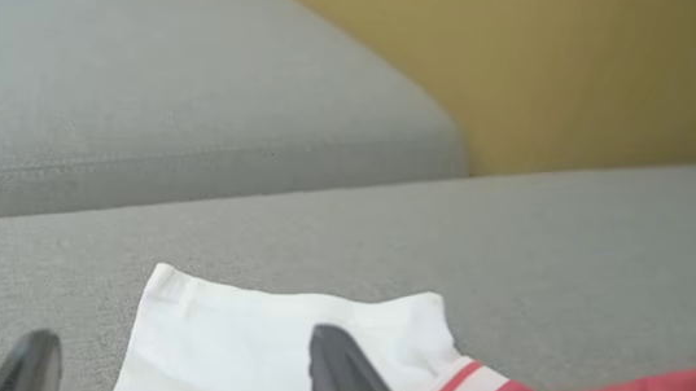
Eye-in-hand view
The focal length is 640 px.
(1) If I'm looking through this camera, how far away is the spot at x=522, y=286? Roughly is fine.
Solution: about 0.34 m
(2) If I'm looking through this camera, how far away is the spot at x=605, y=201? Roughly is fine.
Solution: about 0.47 m
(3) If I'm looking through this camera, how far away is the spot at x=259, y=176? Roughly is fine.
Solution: about 0.54 m
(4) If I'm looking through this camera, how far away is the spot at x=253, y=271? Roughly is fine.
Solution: about 0.31 m
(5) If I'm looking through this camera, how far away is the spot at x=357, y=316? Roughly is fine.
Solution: about 0.28 m
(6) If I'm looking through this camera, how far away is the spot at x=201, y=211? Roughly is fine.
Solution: about 0.37 m
